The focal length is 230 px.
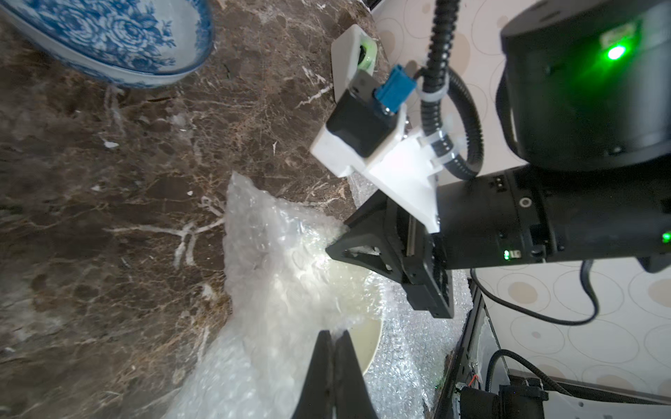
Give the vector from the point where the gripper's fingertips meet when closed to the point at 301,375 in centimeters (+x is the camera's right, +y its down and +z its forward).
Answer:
(-2.5, 8.1, 10.4)

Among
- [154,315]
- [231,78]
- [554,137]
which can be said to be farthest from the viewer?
[231,78]

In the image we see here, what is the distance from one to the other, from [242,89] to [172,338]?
0.728 ft

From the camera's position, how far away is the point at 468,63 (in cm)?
51.1

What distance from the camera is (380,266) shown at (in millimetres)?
200

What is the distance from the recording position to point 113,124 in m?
0.168

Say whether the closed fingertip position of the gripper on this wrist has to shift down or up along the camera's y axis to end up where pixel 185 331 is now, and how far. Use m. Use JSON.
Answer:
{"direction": "down", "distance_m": 0.033}

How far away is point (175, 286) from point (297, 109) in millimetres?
226

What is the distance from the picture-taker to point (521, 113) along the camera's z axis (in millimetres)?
108

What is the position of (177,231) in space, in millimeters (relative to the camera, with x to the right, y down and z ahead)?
(-119, 16, 182)

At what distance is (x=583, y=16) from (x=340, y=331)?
13.6cm

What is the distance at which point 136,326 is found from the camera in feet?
0.506

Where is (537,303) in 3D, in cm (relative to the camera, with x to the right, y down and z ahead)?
(50.6, 21.6, 57.5)

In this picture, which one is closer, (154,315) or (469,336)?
(154,315)

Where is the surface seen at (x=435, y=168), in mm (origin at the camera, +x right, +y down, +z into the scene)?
(62, -23, 141)

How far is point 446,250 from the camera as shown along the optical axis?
0.150 meters

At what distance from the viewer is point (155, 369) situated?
0.156 metres

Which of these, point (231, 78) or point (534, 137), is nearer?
point (534, 137)

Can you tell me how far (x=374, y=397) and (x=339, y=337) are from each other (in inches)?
10.62

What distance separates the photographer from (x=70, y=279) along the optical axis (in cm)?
13.9

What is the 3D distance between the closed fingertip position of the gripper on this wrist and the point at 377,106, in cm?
10.5

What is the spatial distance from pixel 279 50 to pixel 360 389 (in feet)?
1.129

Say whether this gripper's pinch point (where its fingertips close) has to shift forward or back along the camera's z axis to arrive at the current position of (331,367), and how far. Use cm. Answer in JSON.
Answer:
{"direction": "back", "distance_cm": 2.0}

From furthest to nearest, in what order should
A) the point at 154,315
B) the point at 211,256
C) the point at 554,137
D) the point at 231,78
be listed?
the point at 231,78, the point at 211,256, the point at 154,315, the point at 554,137

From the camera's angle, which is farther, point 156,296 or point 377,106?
point 156,296

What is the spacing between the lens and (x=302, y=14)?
0.351 m

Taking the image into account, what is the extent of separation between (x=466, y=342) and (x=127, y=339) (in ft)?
1.889
